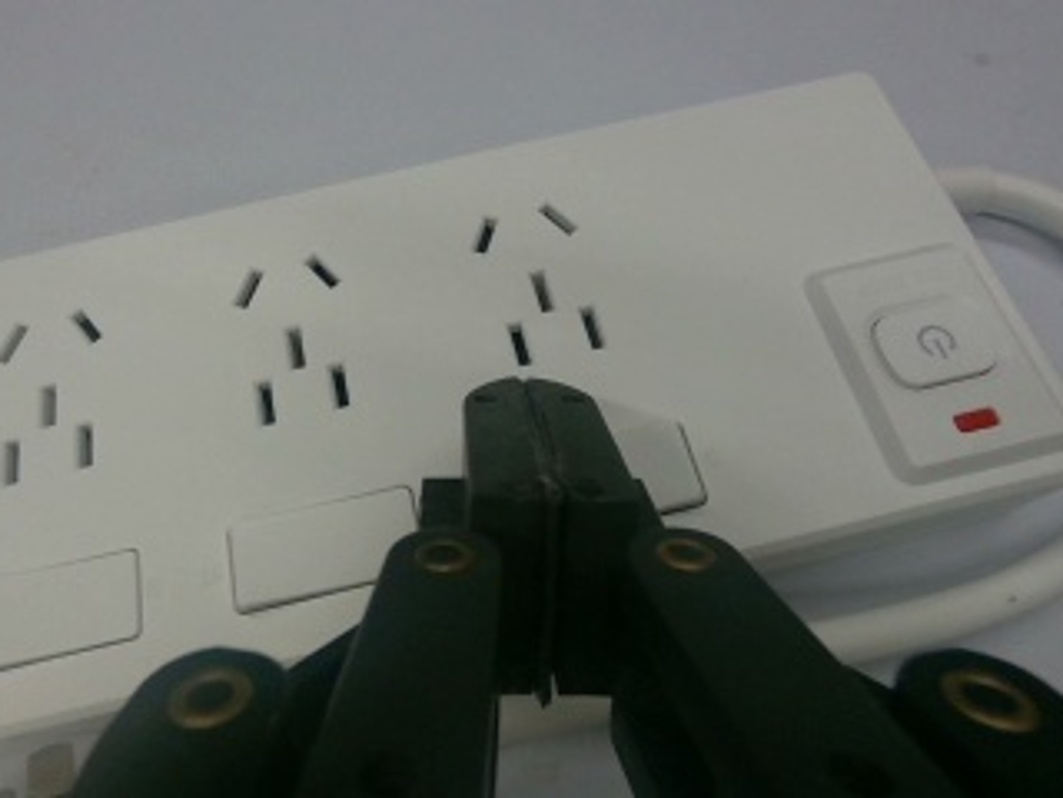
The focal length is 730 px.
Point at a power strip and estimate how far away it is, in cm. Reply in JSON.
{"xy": [121, 427], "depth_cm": 12.2}
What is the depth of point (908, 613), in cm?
11.5
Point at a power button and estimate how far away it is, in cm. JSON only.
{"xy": [935, 340], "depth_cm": 11.5}
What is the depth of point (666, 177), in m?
0.134
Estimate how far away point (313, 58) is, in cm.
18.8
